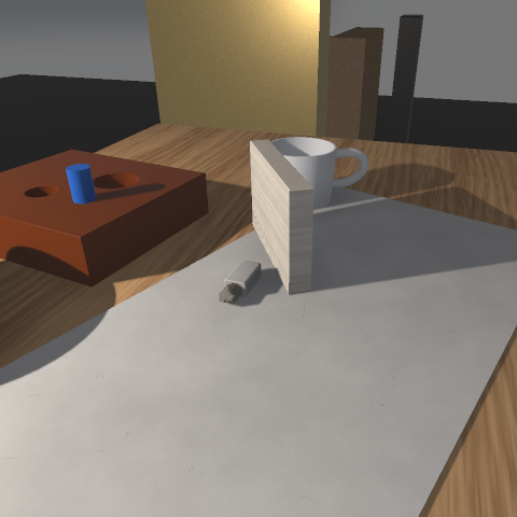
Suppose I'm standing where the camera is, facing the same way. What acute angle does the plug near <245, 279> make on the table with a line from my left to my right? 67°
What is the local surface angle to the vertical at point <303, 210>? 0°
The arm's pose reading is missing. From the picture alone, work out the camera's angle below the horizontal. 29°
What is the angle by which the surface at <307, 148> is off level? 89°
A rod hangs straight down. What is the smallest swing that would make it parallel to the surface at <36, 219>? 89°
